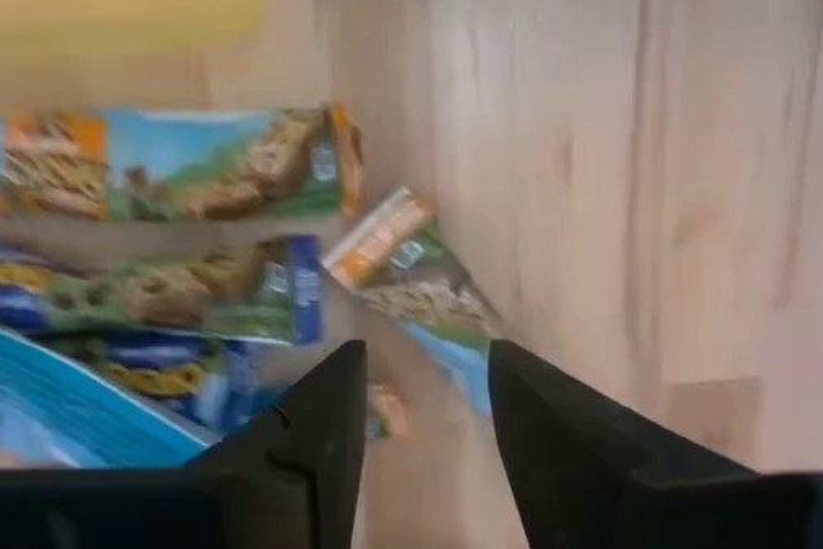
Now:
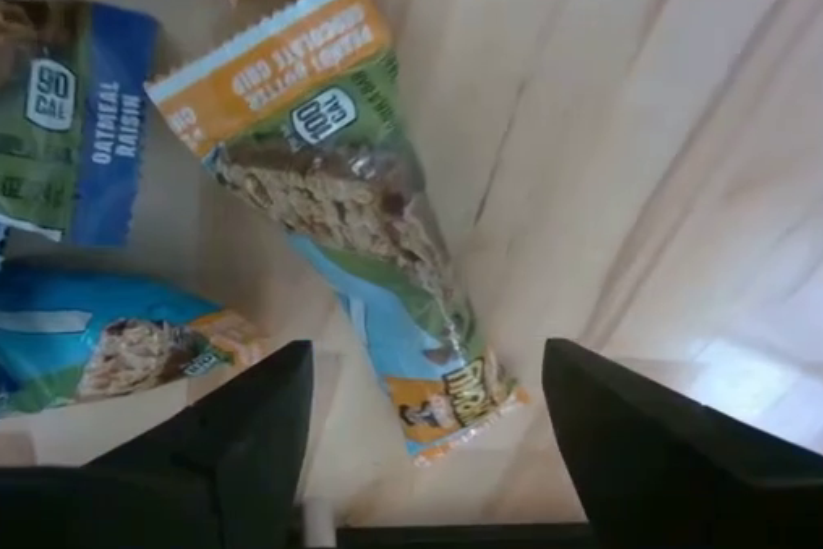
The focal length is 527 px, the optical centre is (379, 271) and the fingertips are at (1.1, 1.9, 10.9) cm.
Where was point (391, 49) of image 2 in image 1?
[433, 214]
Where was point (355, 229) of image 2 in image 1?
[439, 307]
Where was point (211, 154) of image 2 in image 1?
[355, 287]
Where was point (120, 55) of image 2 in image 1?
[304, 255]
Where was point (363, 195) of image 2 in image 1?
[438, 287]
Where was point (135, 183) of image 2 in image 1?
[320, 312]
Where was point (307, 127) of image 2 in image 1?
[400, 261]
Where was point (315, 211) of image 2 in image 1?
[415, 303]
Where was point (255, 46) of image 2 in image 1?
[365, 231]
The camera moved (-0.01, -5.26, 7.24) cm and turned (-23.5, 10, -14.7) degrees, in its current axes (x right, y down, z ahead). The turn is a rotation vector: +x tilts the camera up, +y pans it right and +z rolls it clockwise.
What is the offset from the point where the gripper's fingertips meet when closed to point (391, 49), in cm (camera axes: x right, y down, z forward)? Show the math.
Match in image 1: (433, 214)
Lens distortion: small
With the camera's turn undone = (433, 214) rotated by (23.5, -10, 14.7) degrees = (386, -20)
Parallax in y = -20 - 49 = -69 px
Pixels from centre = -20 - 271 = -291 px
Depth = (focal length · move down - pixels from centre · move ahead) / parallax = (527 · (-5.26) - (-291) · 7.24) / (-69) = (-2772.02 - (-2106.84)) / (-69) = -665.18 / (-69) = 9.6 cm
Right of the camera = (x - centre x) · depth / focal length = (391 - 379) · 9.6 / 527 = 0.2 cm
Down from the camera = (y - centre y) · depth / focal length = (49 - 271) · 9.6 / 527 = -4.0 cm
From the fingertips = (right, down, depth) - fingertips = (0.2, -4.0, 9.6) - (1.1, 1.9, 10.9) = (-0.9, -5.9, -1.3) cm
Between the fingers? no
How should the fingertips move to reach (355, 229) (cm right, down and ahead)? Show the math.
Match in image 1: (439, 307)
Lens distortion: small
With the camera's turn undone = (439, 307) rotated by (23.5, -10, 14.7) degrees = (365, 89)
Parallax in y = 89 - 229 = -140 px
Pixels from centre = 89 - 271 = -182 px
Depth = (focal length · move down - pixels from centre · move ahead) / parallax = (527 · (-5.26) - (-182) · 7.24) / (-140) = (-2772.02 - (-1317.68)) / (-140) = -1454.34 / (-140) = 10.4 cm
Right of the camera = (x - centre x) · depth / focal length = (355 - 379) · 10.4 / 527 = -0.5 cm
Down from the camera = (y - centre y) · depth / focal length = (229 - 271) · 10.4 / 527 = -0.8 cm
From the fingertips = (right, down, depth) - fingertips = (-0.5, -0.8, 10.4) - (1.1, 1.9, 10.9) = (-1.6, -2.7, -0.5) cm
Between the fingers? no
